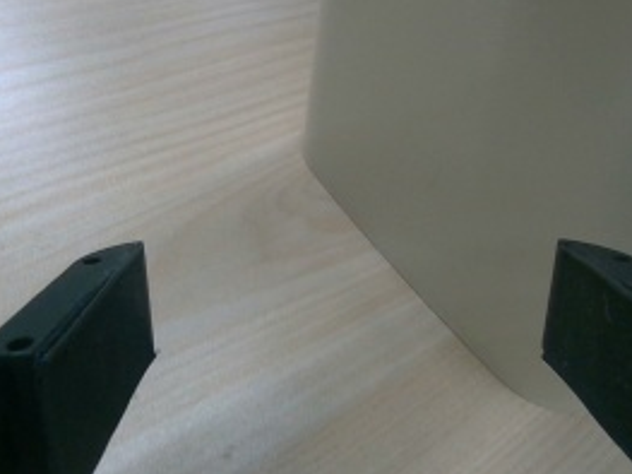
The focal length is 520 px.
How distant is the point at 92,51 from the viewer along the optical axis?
8.56 inches

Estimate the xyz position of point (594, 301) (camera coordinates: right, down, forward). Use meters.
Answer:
(0.045, 0.010, 0.085)

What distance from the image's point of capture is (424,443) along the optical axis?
5.57 inches

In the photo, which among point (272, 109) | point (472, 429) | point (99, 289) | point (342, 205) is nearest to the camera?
point (99, 289)

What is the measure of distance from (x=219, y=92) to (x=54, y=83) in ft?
0.212

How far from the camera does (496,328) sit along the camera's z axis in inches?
5.79

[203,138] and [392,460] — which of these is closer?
[392,460]

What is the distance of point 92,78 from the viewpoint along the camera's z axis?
0.208m

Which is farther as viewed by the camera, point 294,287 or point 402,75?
point 294,287

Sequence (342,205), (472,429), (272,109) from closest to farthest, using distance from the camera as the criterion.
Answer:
(472,429) → (342,205) → (272,109)

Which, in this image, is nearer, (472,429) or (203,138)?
(472,429)

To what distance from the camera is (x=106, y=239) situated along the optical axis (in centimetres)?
16.4

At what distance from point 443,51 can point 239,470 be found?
11.2 cm

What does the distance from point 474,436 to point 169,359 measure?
0.087 meters

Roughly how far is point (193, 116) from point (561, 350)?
15.8 centimetres

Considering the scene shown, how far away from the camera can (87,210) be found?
0.554 feet

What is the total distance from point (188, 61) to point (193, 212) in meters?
0.085

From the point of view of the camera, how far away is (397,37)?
0.131 metres

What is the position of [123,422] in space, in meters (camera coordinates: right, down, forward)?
(-0.049, 0.047, 0.132)

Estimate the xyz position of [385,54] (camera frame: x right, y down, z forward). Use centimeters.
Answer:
(1.8, -4.8, 13.7)

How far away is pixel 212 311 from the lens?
0.508 ft

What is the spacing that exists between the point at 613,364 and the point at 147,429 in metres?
0.106

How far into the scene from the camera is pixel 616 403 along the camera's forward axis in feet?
0.264
